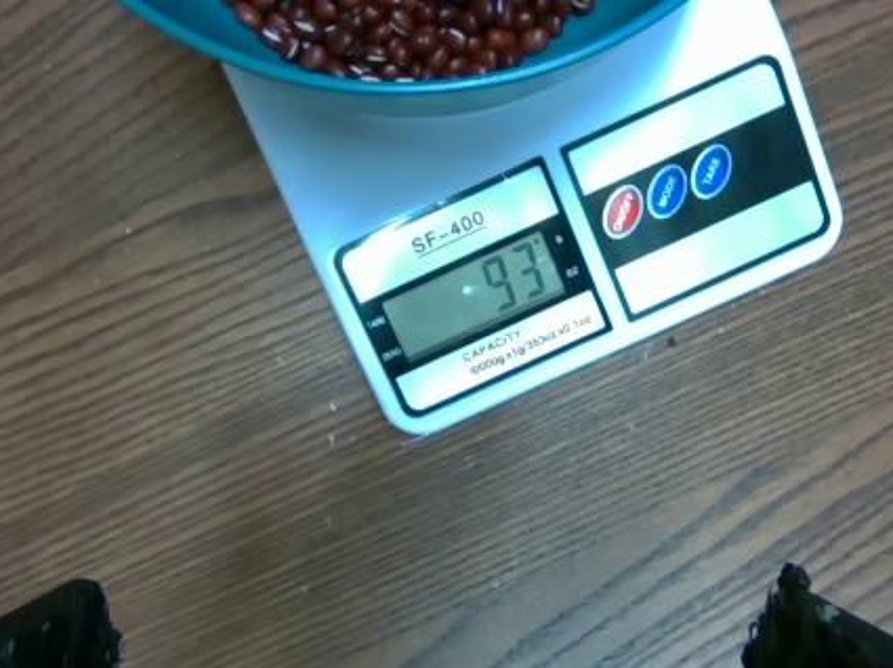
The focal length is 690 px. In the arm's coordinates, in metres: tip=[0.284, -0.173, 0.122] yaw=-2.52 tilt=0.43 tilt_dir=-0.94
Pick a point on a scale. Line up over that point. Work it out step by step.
Scale: at (698, 234)
Where the gripper would land: (446, 472)
Gap right in the image ≈ 0.075 m
Gap up in the image ≈ 0.075 m
Image right, in the arm's axes = (cos(yaw), sin(yaw)) = (cos(-2.52), sin(-2.52)) = (-0.813, -0.582)
Image up, in the arm's axes = (-sin(yaw), cos(yaw)) = (0.582, -0.813)
Move = gap right * image right + gap up * image up = 0.075 * (-0.813, -0.582) + 0.075 * (0.582, -0.813) = (-0.017, -0.105) m
Goal = tip + move = (0.284, -0.173) + (-0.017, -0.105) = (0.267, -0.278) m
Distance to move = sqrt((-0.017)^2 + (-0.105)^2) = 0.106 m
Lined up before moving (within 0.02 m)? 0.106 >= 0.02, so no
